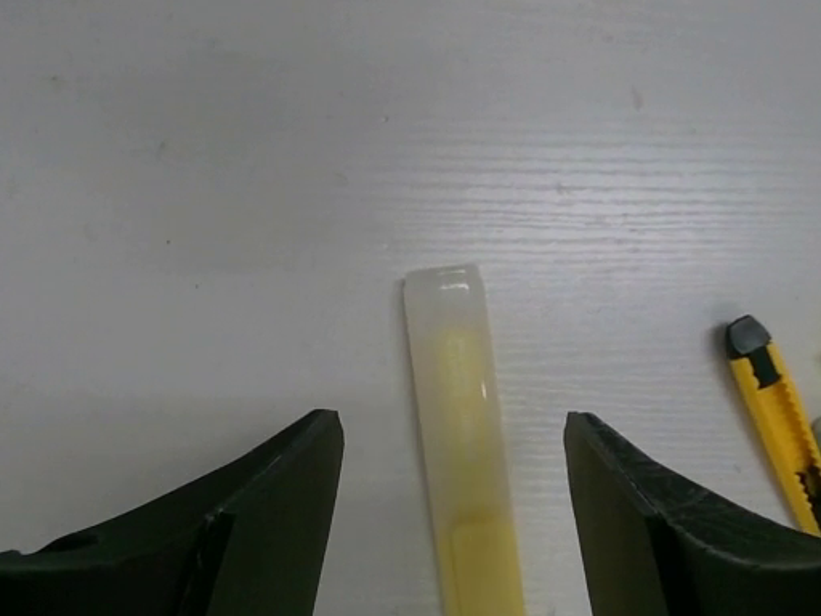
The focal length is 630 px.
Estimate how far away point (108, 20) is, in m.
0.18
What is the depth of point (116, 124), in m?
0.18
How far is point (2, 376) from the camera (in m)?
0.18
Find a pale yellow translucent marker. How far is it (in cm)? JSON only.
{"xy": [444, 299], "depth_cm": 18.4}
